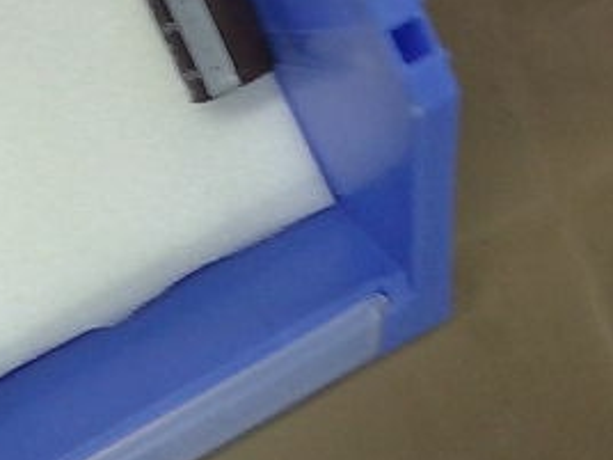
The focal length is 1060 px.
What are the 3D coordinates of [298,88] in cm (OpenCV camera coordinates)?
(-0.2, -4.4, 33.2)

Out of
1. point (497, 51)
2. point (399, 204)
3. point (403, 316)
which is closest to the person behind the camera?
point (399, 204)

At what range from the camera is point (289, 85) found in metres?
0.339

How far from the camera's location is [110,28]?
0.332 meters

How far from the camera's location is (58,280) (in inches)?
13.66

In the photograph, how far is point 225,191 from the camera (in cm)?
35.5

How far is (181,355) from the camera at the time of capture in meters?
0.324

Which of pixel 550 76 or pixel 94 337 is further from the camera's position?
pixel 550 76

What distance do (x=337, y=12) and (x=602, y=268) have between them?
0.703 feet

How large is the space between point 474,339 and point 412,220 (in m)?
0.141

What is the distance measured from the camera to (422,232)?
0.303 meters

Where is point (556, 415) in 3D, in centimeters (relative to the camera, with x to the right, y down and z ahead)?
(9.7, 7.2, 44.2)

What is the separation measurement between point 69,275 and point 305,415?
115 millimetres

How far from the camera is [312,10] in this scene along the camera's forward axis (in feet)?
0.918

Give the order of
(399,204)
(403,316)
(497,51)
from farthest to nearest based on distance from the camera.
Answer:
(497,51)
(403,316)
(399,204)

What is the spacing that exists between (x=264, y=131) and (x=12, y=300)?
101 mm

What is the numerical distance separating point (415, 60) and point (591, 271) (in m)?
0.209

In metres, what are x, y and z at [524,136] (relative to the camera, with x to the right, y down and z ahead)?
(0.082, -0.036, 0.416)

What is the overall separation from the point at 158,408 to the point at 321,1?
0.410 feet

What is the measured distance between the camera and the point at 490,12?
40.2 cm

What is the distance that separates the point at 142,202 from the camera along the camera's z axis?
0.349 meters

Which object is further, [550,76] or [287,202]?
[550,76]
